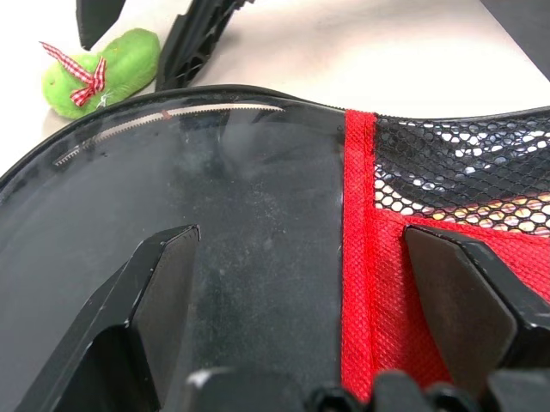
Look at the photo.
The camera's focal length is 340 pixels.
How far does the camera sit from the surface at x=521, y=290? Answer in a sentence. The distance from the camera to the surface at x=521, y=290 comes out to 6.3 centimeters.
How far does the camera sit from the surface at x=445, y=144? Answer in a sentence. The distance from the camera to the surface at x=445, y=144 comes out to 11.3 centimeters.
How far does the camera sit from the surface at x=273, y=227? Answer in a sentence. The distance from the camera to the surface at x=273, y=227 comes out to 12.0 centimeters.
How far does the camera sit from the surface at x=466, y=136? Answer in a sentence. The distance from the camera to the surface at x=466, y=136 comes out to 11.2 centimeters.
How far does the camera sit from the surface at x=123, y=153? Answer in a sentence. The distance from the camera to the surface at x=123, y=153 comes out to 15.3 centimeters.
